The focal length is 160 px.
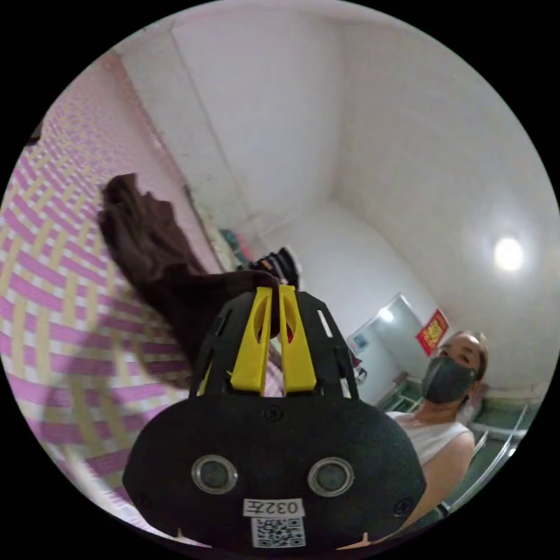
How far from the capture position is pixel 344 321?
2.05m

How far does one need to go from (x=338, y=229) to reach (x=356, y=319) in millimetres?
1409

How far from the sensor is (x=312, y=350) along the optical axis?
2.94 inches

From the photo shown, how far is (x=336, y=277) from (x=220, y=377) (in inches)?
90.84

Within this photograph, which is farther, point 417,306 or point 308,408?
point 417,306

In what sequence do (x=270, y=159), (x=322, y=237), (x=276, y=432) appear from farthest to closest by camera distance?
(x=322, y=237)
(x=270, y=159)
(x=276, y=432)

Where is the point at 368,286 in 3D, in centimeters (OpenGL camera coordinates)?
(119.3, 0.1, -211.3)

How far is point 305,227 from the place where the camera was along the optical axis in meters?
2.56

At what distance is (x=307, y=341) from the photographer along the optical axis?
0.08 metres

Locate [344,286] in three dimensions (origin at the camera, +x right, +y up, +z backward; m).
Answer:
(0.848, -0.007, -2.172)

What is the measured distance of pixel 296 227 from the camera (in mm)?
2583

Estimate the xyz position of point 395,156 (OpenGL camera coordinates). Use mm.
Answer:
(1282, 1476, -1246)

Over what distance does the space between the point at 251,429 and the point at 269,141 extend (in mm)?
2097

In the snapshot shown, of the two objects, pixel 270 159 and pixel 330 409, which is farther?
pixel 270 159

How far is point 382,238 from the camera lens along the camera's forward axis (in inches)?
89.16

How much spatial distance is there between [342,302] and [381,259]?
35.95 inches

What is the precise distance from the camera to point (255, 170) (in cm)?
162.7

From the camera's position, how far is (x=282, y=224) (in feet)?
8.69

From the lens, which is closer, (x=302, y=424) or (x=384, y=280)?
(x=302, y=424)

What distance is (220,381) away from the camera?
0.06m

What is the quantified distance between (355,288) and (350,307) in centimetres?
27.3

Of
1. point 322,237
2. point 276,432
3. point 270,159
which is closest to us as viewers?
point 276,432
